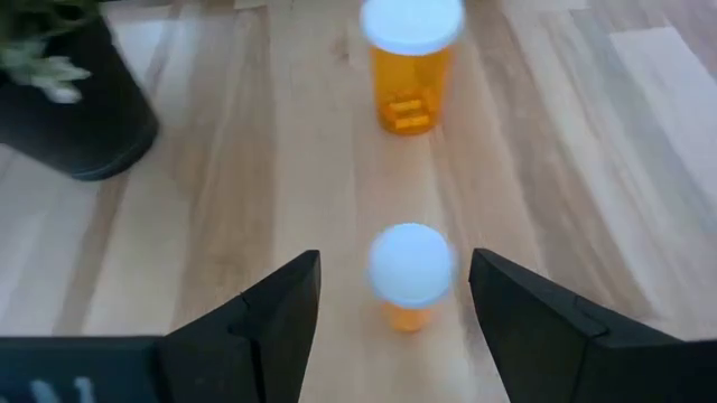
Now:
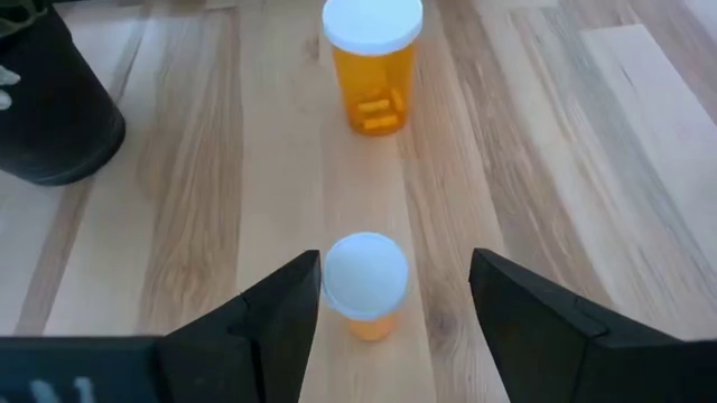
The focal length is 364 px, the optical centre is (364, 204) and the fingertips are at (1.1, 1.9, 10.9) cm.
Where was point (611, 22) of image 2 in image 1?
[640, 25]
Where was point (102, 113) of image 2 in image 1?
[139, 111]
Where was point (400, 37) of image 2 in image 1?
[438, 39]
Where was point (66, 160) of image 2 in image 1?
[103, 156]
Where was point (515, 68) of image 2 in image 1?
[545, 70]
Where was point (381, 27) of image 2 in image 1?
[420, 28]
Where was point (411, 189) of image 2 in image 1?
[443, 188]
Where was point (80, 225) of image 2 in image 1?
[117, 219]
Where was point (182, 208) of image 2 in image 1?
[217, 203]
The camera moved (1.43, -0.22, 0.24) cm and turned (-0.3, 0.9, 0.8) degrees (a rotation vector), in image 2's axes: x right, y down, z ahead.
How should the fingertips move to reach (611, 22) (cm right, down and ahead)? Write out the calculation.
Match in image 1: (640, 25)
Lens distortion: small
Without the rotation = (640, 25) rotated by (0.3, -0.9, -0.8) degrees = (629, 21)
Shift in x = 629 - 611 = 18 px
Pixels from centre = 629 - 364 = 265 px
Depth = (focal length · move right - pixels from centre · move ahead) / shift = (364 · 1.43 - 265 · 0.24) / 18 = (520.52 - 63.6) / 18 = 456.92 / 18 = 25.4 cm
Right of the camera ≈ 17.5 cm
Down from the camera ≈ -12.8 cm
From the fingertips = (right, down, depth) - fingertips = (17.5, -12.8, 25.4) - (1.1, 1.9, 10.9) = (16.4, -14.7, 14.5) cm
If I closed now, would that point be between the fingertips? no
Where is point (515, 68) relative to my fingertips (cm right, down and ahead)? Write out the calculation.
Match in image 1: (545, 70)
Lens distortion: small
Without the rotation = (545, 70) rotated by (0.3, -0.9, -0.8) degrees = (536, 66)
Shift in x = 536 - 515 = 21 px
Pixels from centre = 536 - 364 = 172 px
Depth = (focal length · move right - pixels from centre · move ahead) / shift = (364 · 1.43 - 172 · 0.24) / 21 = (520.52 - 41.28) / 21 = 479.24 / 21 = 22.8 cm
Right of the camera = (x - centre x) · depth / focal length = (515 - 364) · 22.8 / 364 = 9.5 cm
Down from the camera = (y - centre y) · depth / focal length = (68 - 204) · 22.8 / 364 = -8.5 cm
From the fingertips = (right, down, depth) - fingertips = (9.5, -8.5, 22.8) - (1.1, 1.9, 10.9) = (8.4, -10.4, 11.9) cm
If I closed now, would that point be between the fingertips? no
